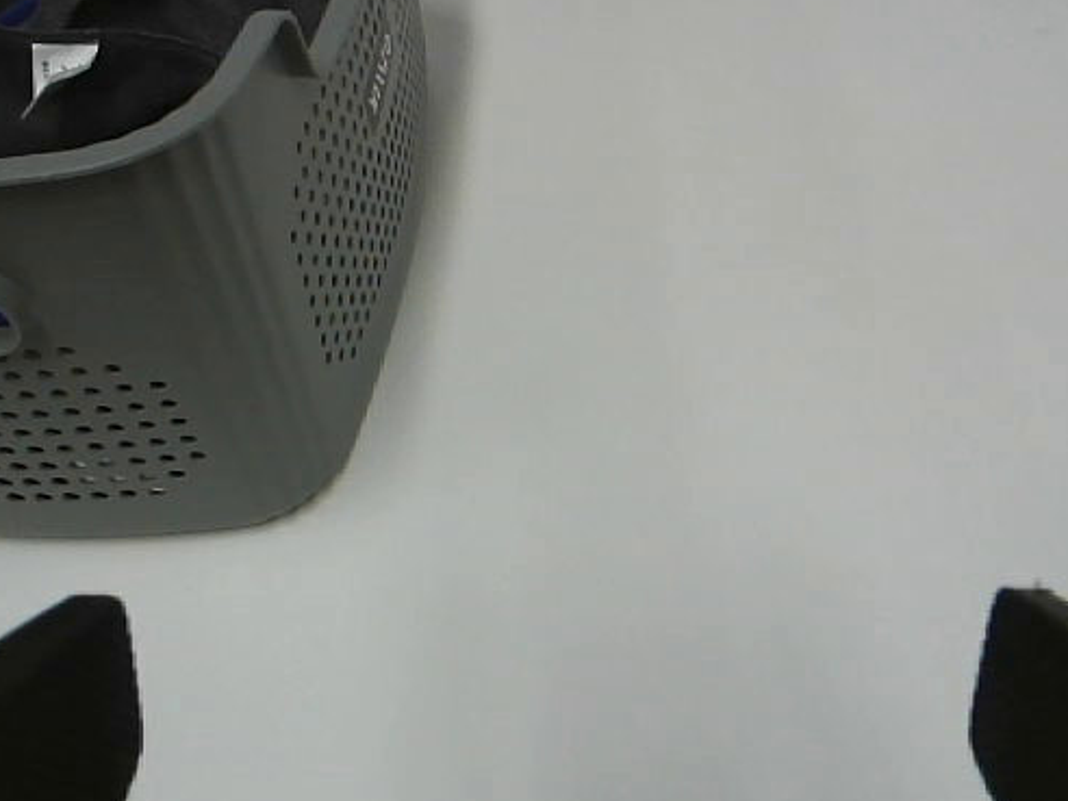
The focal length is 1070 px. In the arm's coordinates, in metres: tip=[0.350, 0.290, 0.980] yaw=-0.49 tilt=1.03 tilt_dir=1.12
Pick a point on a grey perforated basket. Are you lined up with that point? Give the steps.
Grey perforated basket: pixel (194, 283)
Spot straight below the gripper: below the image
Gap right in the image ≈ -0.111 m
Gap up in the image ≈ 0.168 m
Image right, in the arm's axes = (cos(yaw), sin(yaw)) = (cos(-0.49), sin(-0.49)) = (0.882, -0.471)
Image up, in the arm's axes = (-sin(yaw), cos(yaw)) = (0.471, 0.882)
Move = gap right · image right + gap up · image up = -0.111 · (0.882, -0.471) + 0.168 · (0.471, 0.882) = (-0.019, 0.200) m
Goal = tip + move = (0.350, 0.290) + (-0.019, 0.200) = (0.331, 0.490) m
Length of the move = √((-0.019)² + 0.200²) = 0.201 m
Lined up (within 0.02 m)? 0.201 ≥ 0.02, so no
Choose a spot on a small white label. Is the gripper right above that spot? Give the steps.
Small white label: pixel (61, 64)
Spot straight below the gripper: below the image
Gap right in the image ≈ -0.206 m
Gap up in the image ≈ 0.320 m
Image right, in the arm's axes = (cos(yaw), sin(yaw)) = (cos(-0.49), sin(-0.49)) = (0.882, -0.471)
Image up, in the arm's axes = (-sin(yaw), cos(yaw)) = (0.471, 0.882)
Move = gap right · image right + gap up · image up = -0.206 · (0.882, -0.471) + 0.320 · (0.471, 0.882) = (-0.031, 0.379) m
Goal = tip + move = (0.350, 0.290) + (-0.031, 0.379) = (0.319, 0.669) m
Length of the move = √((-0.031)² + 0.379²) = 0.380 m
Lined up (within 0.02 m)? 0.380 ≥ 0.02, so no
